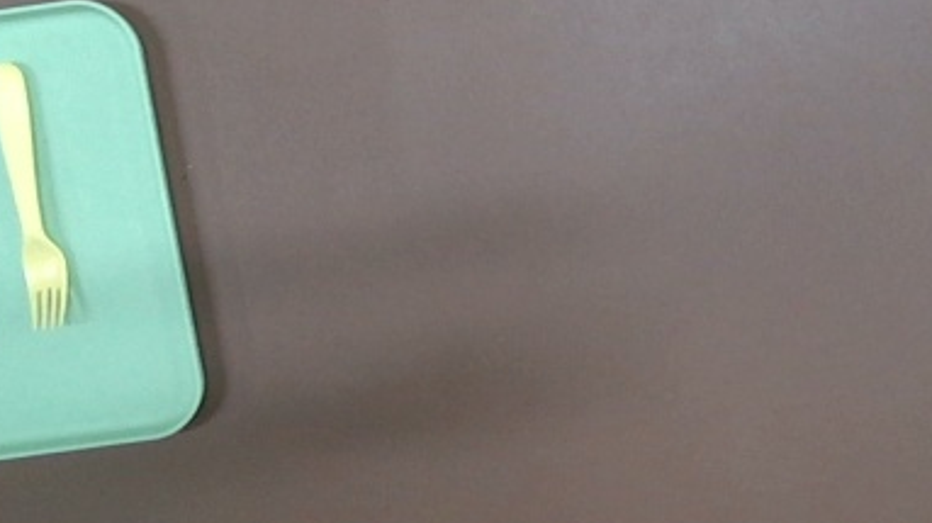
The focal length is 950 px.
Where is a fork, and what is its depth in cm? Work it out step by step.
Location: (27, 195)
Endpoints: (4, 61), (55, 324)
Span in pixels = √((55 - 4)² + (324 - 61)²) = 268 px
Physical span ≈ 15.9 cm
Depth = focal length · physical span / span in pixels = 950 · 15.9 / 268 = 56.4 cm
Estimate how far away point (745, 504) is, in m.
0.592
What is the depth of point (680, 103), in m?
0.560
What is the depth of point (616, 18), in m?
0.554
